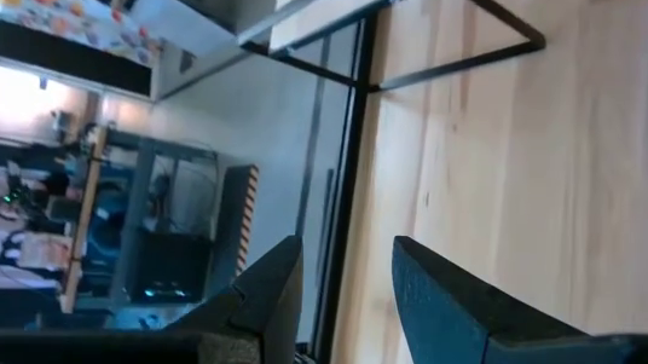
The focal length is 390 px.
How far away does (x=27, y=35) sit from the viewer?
12.673ft

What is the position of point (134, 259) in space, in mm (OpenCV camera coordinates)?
(-1291, 528, 2630)

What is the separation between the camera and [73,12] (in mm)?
4036

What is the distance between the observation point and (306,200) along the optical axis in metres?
2.031

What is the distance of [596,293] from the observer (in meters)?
0.264

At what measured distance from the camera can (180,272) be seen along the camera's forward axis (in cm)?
274.8

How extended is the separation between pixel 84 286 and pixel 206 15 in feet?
7.450

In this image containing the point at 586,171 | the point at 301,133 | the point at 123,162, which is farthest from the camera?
the point at 123,162

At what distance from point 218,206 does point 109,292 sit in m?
0.979

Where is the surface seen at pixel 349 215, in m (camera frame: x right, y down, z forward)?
(0.031, 0.041, 0.470)

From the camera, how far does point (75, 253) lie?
2584 millimetres

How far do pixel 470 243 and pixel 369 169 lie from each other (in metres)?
0.155

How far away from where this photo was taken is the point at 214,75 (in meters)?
3.448

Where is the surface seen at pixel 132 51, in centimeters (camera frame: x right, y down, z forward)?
(-215.7, -146.9, 435.5)

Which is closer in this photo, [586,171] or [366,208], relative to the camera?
[586,171]

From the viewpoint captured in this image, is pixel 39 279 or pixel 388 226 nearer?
pixel 388 226

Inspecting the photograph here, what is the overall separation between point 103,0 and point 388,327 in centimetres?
408.0

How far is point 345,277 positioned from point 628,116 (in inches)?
12.11

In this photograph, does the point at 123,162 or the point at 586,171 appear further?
the point at 123,162

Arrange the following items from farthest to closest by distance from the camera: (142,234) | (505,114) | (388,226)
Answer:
(142,234), (388,226), (505,114)

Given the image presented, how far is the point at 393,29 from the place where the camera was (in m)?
0.471

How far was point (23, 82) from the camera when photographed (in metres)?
3.715

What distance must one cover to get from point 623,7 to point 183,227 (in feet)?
10.247
